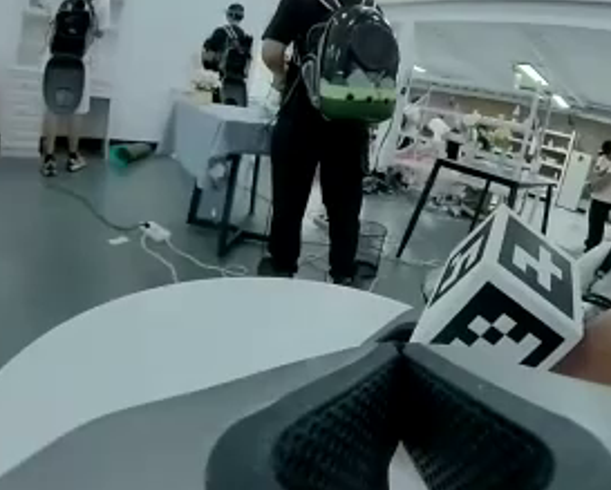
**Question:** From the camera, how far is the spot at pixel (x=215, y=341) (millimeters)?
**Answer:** 362 millimeters.

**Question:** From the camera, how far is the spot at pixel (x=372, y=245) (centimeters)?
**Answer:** 212.0 centimeters.

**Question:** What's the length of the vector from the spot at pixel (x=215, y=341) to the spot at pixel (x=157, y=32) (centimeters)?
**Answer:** 436.5 centimeters.

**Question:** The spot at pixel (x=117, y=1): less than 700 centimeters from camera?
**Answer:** Yes.

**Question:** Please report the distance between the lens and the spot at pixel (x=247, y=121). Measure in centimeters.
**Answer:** 157.2 centimeters.

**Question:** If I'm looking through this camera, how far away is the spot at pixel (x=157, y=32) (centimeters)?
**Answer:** 350.4 centimeters.

